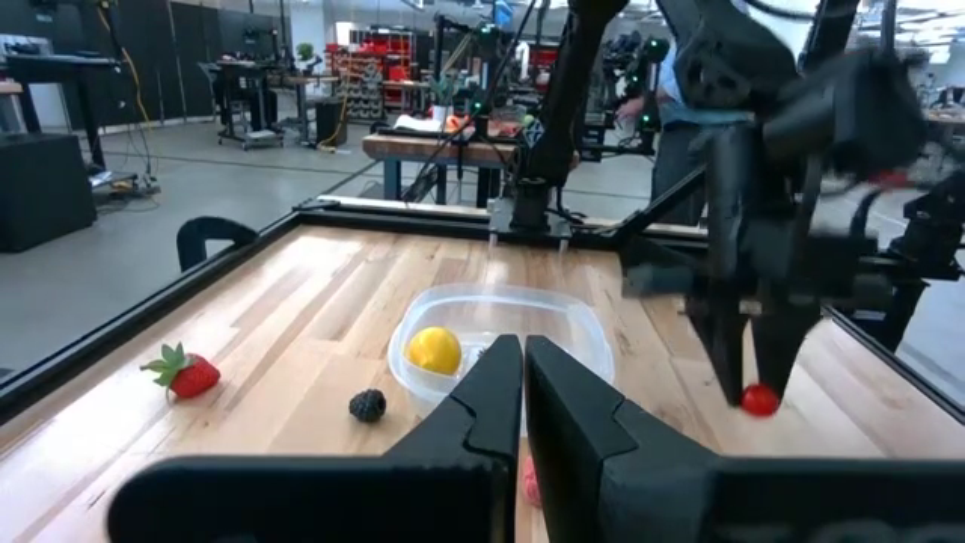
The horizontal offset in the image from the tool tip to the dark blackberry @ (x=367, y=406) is 3.8 in left.
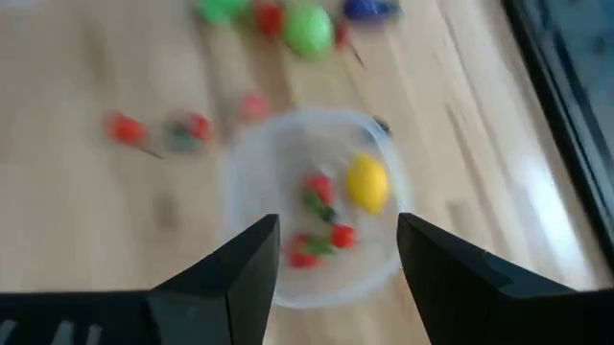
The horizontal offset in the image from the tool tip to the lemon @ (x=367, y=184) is 1.7 in right.
